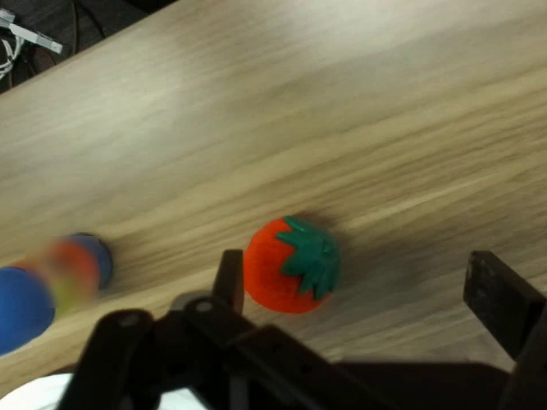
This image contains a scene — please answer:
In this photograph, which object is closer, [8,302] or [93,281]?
[8,302]

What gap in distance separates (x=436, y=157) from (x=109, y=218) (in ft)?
0.550

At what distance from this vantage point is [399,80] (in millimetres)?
189

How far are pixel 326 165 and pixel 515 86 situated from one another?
9.0 centimetres

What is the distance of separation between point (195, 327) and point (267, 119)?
119mm

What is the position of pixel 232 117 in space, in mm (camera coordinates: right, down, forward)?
(-20, -42, 202)

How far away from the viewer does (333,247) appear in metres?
0.194

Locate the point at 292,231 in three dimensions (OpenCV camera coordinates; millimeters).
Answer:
(8, 12, 190)

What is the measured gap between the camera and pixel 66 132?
0.701 ft

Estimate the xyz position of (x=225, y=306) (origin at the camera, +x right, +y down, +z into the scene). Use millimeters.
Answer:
(-13, 28, 116)

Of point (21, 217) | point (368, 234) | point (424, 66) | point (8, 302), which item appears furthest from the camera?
point (21, 217)

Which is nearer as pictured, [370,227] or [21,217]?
[370,227]

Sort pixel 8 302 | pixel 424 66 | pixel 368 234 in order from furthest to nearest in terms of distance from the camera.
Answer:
pixel 368 234, pixel 424 66, pixel 8 302

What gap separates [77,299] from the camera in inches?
7.72

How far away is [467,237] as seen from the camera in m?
0.201

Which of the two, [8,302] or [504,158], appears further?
[504,158]

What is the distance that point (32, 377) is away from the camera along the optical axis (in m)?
0.252

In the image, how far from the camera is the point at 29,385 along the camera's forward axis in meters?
0.229

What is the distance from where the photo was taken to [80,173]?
0.716 ft

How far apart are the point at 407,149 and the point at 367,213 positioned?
0.036m

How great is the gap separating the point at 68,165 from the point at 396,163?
0.166 m

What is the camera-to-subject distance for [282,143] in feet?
0.662

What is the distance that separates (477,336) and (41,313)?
0.203 meters
